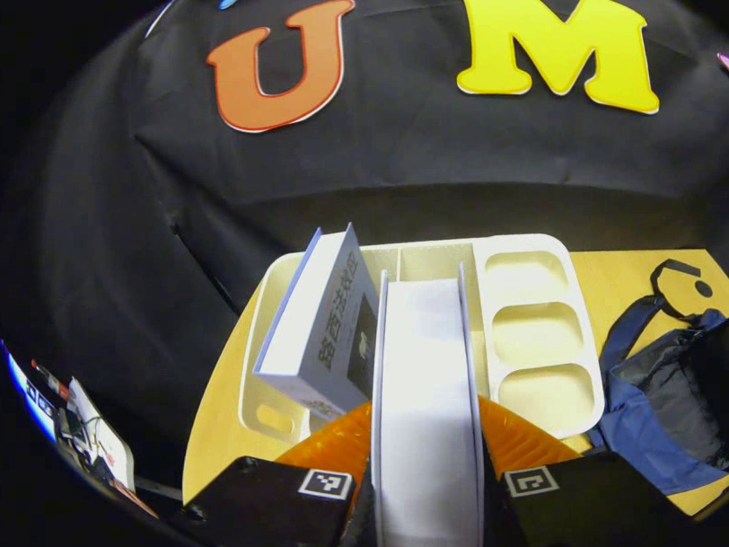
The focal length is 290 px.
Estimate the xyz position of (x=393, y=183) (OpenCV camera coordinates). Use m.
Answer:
(0.045, -0.177, 0.470)

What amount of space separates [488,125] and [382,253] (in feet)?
0.964

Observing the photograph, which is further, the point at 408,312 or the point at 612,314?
the point at 612,314

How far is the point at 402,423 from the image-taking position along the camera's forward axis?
0.098 m

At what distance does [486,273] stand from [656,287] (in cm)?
43.0

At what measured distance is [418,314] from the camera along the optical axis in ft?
0.464

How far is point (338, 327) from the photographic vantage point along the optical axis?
0.209 m

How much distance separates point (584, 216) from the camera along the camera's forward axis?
402 mm

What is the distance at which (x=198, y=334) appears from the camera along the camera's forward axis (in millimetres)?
751

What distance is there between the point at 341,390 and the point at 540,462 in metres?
0.153

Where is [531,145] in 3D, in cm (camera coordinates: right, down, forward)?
(25.4, -24.1, 35.5)

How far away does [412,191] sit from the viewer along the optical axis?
0.470 meters

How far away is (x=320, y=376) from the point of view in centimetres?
16.8

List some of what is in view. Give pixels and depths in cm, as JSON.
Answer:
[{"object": "shelf", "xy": [540, 331], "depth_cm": 22.9}, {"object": "book", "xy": [425, 420], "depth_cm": 9.7}]

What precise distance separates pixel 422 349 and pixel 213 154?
1.981 feet

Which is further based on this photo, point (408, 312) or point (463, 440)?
point (408, 312)

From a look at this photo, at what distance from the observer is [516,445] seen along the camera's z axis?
2.88 inches
